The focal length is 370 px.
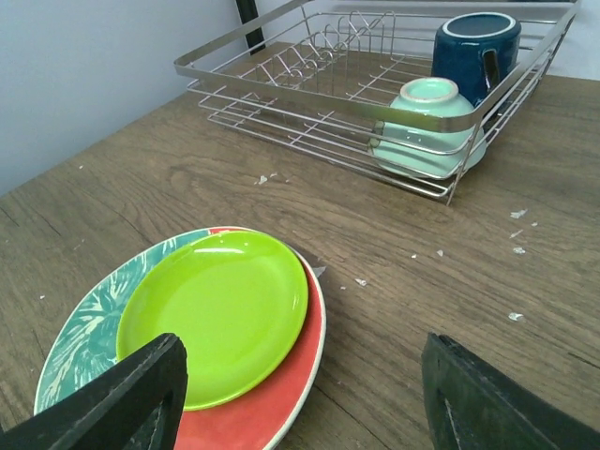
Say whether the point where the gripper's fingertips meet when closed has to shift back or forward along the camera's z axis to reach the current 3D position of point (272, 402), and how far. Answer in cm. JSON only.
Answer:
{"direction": "forward", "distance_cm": 13.1}

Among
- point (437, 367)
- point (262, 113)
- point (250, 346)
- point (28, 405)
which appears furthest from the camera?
point (262, 113)

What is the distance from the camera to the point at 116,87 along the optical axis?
67.0cm

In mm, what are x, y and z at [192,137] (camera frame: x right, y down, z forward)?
(-163, -136, 565)

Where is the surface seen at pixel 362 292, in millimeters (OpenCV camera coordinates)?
(54, 57, 309)

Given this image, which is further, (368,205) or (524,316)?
(368,205)

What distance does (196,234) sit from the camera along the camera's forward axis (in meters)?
0.343

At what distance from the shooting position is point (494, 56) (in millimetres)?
359

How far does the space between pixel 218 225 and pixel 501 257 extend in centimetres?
27.9

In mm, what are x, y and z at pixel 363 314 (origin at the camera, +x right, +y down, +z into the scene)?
(52, 72, 294)

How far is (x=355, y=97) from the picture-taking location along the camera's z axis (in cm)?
55.3

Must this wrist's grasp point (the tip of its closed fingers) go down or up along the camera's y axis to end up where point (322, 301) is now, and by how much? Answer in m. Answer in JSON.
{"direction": "down", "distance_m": 0.021}

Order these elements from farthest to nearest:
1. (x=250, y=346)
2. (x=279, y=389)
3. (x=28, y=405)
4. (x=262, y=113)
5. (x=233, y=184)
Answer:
(x=262, y=113)
(x=233, y=184)
(x=28, y=405)
(x=250, y=346)
(x=279, y=389)

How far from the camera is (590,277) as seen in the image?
0.278 m

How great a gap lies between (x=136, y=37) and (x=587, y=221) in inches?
28.93

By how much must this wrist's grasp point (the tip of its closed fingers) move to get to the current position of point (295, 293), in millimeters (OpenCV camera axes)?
(-3, 17, 178)

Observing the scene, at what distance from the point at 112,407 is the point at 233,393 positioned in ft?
0.595

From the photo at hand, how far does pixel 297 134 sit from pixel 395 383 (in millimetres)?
356

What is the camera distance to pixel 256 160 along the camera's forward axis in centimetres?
48.3

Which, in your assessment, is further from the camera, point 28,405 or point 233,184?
point 233,184

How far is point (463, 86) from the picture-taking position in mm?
392

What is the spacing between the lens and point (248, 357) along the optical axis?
255 millimetres

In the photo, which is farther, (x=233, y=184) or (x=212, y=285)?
(x=233, y=184)

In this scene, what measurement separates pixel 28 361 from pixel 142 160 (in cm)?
31.1

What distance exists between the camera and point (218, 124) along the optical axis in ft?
1.898

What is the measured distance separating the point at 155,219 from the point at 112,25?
16.59 inches

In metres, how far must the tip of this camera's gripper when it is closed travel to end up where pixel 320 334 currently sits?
0.156
